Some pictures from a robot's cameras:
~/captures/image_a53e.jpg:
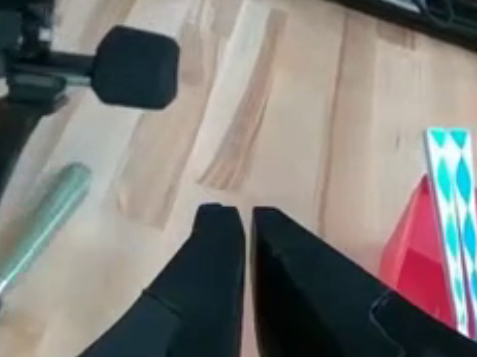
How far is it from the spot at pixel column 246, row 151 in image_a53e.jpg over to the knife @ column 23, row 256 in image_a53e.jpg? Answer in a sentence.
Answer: That's roughly 18.0 centimeters.
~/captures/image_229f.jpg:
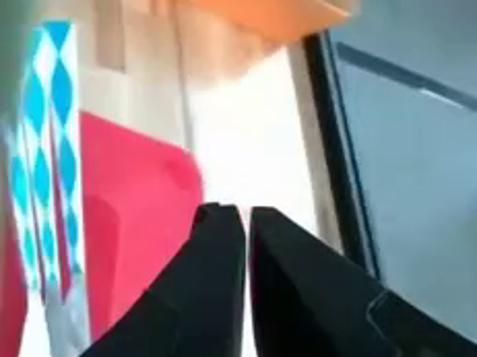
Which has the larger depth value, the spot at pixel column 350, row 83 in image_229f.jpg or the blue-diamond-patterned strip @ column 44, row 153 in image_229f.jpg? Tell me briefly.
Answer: The spot at pixel column 350, row 83 in image_229f.jpg.
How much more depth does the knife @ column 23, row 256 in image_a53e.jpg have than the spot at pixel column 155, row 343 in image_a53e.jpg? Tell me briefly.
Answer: Around 31.7 centimeters deeper.
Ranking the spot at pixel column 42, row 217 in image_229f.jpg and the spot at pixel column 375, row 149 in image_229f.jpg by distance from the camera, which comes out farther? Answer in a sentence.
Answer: The spot at pixel column 375, row 149 in image_229f.jpg is deeper.
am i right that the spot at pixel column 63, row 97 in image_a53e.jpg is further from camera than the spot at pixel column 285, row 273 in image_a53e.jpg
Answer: yep
